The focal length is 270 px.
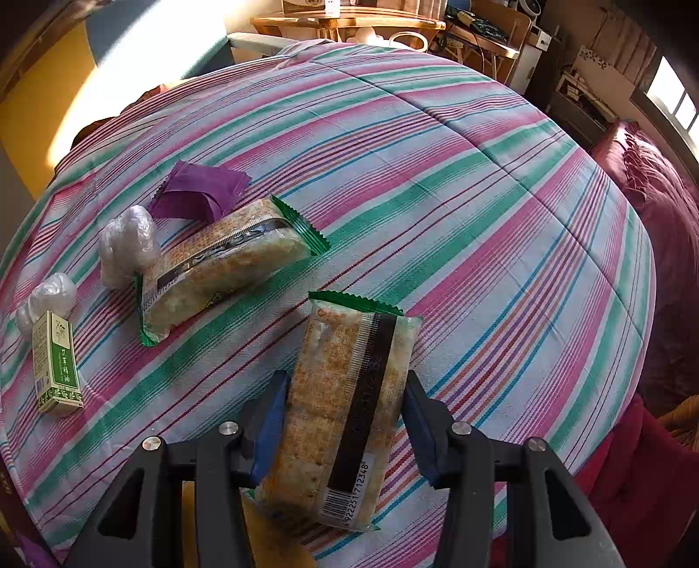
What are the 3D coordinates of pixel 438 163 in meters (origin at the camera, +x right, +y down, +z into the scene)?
(0.076, -0.112, 0.183)

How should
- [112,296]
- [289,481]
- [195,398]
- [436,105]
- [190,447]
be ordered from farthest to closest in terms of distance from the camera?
[436,105]
[112,296]
[195,398]
[289,481]
[190,447]

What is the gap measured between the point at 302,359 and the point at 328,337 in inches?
0.57

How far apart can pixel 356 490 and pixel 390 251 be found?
12.4 cm

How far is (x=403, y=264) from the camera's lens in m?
0.15

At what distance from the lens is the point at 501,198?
0.571 feet

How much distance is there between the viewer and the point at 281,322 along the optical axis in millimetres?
136

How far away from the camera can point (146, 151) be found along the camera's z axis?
7.79 inches

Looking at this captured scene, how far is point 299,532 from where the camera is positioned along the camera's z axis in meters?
0.10

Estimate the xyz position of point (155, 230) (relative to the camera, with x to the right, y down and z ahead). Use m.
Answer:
(-0.114, -0.045, 0.129)

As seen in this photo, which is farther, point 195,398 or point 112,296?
point 112,296

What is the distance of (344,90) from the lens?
0.23m

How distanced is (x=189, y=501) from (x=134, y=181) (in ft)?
0.88

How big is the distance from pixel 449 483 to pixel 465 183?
0.642 ft

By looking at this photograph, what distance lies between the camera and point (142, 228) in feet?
0.39

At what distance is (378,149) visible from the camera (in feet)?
0.62

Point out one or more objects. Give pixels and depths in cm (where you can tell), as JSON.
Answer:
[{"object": "cracker pack", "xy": [344, 414], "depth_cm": 10.0}, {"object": "green box", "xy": [57, 367]}]

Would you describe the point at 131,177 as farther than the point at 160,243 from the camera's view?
Yes
